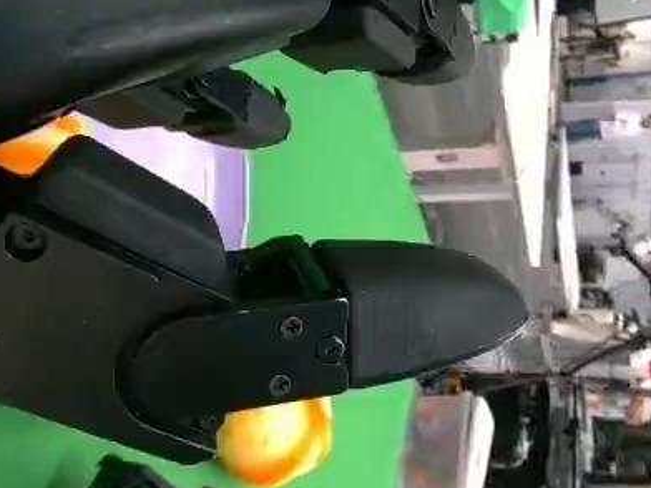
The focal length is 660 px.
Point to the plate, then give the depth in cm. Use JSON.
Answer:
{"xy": [178, 153], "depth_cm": 35.1}

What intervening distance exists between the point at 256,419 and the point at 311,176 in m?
0.208

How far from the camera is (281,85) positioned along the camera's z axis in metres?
0.465

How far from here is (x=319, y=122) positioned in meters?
0.527

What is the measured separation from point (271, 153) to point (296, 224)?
61 millimetres

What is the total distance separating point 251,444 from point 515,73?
3.574 ft

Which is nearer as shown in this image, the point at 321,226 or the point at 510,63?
the point at 321,226

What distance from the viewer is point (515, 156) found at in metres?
1.290

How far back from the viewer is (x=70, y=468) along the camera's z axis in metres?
0.285

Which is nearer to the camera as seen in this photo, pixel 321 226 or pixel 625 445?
pixel 321 226

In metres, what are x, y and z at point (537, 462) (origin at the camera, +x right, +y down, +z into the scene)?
(0.963, 0.994, 3.013)

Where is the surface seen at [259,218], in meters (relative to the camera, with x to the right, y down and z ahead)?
(-0.043, -0.018, 0.436)

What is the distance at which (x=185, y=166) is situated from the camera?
355 millimetres

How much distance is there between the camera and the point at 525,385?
3.107 meters

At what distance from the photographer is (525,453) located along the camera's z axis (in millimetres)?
2993

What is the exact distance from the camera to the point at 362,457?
595 mm

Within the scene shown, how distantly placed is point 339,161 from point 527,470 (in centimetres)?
282.4
